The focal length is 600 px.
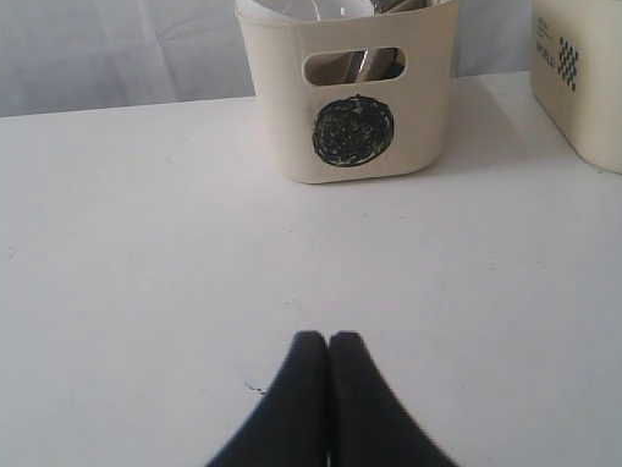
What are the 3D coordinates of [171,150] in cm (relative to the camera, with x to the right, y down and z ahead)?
(-14.1, -8.4, 61.0)

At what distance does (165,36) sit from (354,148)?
0.37 meters

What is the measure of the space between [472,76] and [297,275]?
394mm

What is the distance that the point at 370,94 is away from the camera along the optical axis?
0.47 metres

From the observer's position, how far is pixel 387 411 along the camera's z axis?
0.09 meters

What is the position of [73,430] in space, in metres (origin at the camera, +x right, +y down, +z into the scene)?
(-0.127, 0.106, 0.331)

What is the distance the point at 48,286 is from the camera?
0.44 m

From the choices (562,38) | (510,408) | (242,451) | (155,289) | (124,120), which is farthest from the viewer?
(124,120)

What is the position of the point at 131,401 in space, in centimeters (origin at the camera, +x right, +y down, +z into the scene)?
(-10.1, 9.4, 34.4)

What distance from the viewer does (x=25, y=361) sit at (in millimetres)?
379

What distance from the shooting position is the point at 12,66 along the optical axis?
76.9 cm

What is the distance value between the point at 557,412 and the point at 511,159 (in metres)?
0.28

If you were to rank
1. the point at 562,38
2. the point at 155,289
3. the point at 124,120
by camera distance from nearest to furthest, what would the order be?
the point at 155,289
the point at 562,38
the point at 124,120

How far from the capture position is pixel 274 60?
1.481 feet

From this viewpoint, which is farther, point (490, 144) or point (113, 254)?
point (490, 144)

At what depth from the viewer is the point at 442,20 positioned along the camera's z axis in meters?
0.44

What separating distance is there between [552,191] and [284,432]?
451 mm

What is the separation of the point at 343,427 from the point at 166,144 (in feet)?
1.88

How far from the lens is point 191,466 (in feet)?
1.00

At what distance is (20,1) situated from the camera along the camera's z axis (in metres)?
0.72

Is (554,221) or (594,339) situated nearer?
(594,339)

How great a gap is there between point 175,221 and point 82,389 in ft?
0.58

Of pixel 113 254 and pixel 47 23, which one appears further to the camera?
pixel 47 23
